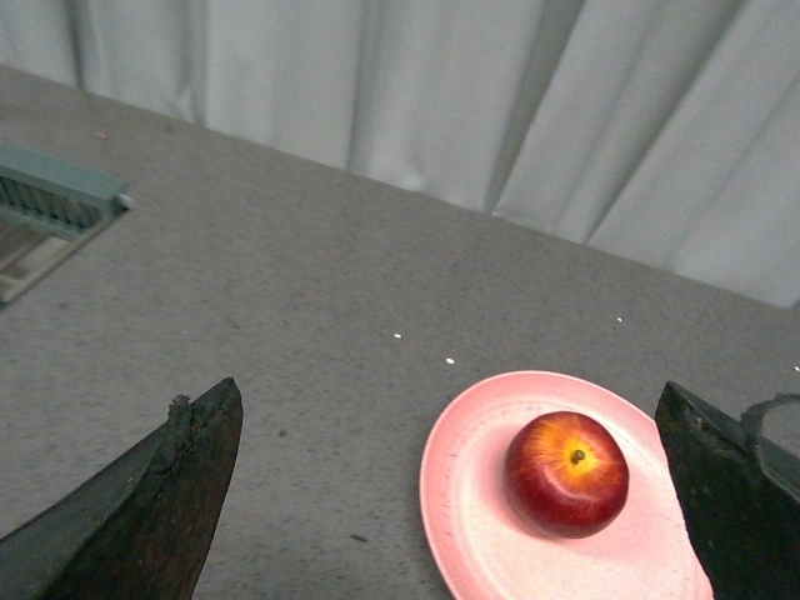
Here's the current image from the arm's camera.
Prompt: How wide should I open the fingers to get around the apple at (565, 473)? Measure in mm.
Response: ~75 mm

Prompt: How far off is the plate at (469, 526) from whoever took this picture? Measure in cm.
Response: ~34.4 cm

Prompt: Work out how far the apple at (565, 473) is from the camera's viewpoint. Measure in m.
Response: ~0.311 m

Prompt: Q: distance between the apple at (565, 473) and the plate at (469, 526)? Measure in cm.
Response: ~8.0 cm

